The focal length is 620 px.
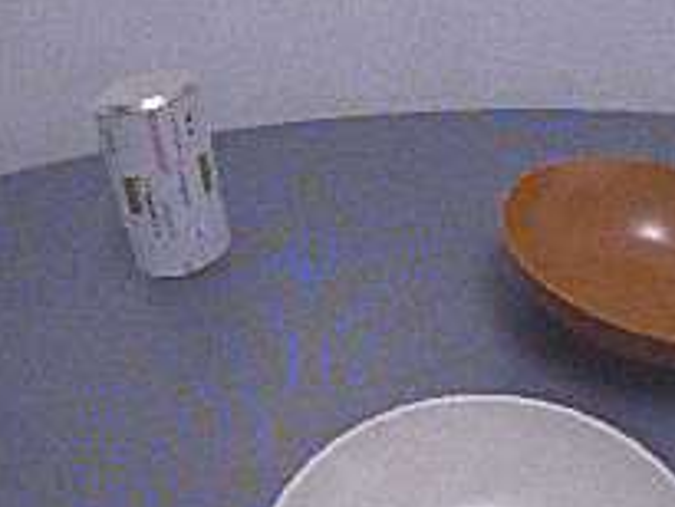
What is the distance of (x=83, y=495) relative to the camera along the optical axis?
0.879 feet

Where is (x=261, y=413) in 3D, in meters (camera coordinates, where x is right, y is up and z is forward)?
(-0.039, -0.078, 0.300)

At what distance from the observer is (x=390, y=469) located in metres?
0.24

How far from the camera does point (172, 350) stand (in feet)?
1.13

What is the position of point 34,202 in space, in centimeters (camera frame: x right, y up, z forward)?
(-27.7, 5.7, 53.0)

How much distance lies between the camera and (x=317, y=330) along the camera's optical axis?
13.63 inches

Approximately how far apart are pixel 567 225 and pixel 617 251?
0.04m

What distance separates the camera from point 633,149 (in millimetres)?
518

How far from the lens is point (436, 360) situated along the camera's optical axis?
12.54 inches

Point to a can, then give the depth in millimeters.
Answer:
(162, 172), 355 millimeters

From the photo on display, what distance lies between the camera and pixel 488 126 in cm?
56.1

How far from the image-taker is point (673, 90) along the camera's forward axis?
60.7 centimetres
